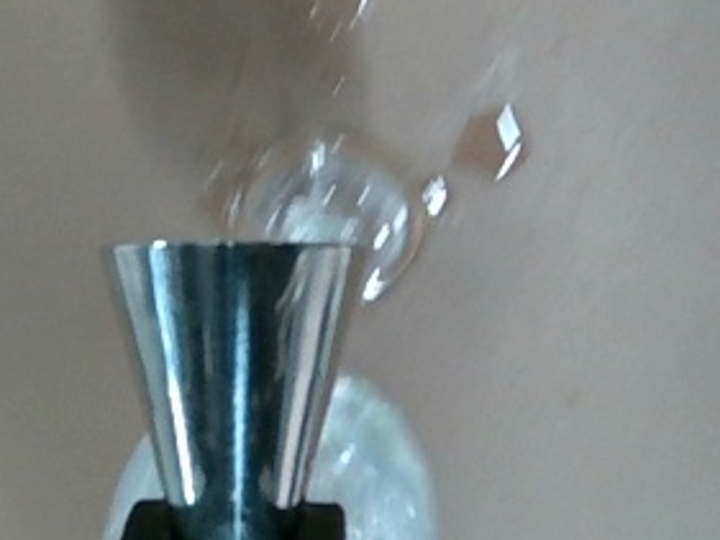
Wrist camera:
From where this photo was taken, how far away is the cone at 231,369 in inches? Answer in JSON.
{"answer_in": 5.4}

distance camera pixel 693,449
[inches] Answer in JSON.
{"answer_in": 15.8}

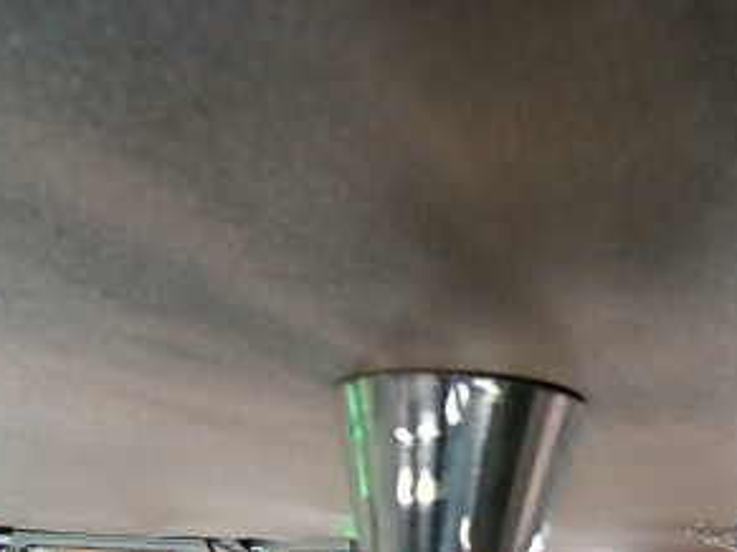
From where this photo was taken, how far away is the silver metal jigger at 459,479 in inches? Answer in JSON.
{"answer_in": 5.2}

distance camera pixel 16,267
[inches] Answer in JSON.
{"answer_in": 4.0}

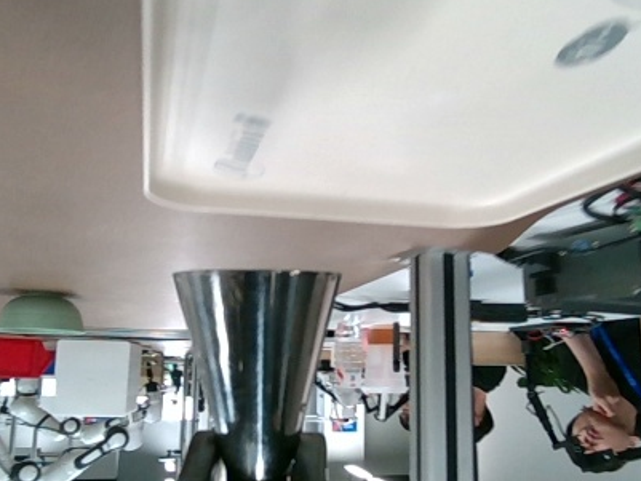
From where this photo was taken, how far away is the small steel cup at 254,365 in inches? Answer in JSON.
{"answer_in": 5.1}

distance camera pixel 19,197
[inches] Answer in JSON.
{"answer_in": 15.7}

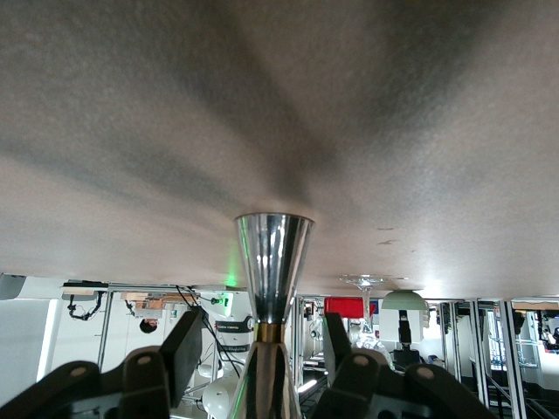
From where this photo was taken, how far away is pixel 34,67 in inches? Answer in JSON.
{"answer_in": 2.3}

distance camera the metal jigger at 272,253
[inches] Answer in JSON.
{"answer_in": 5.9}

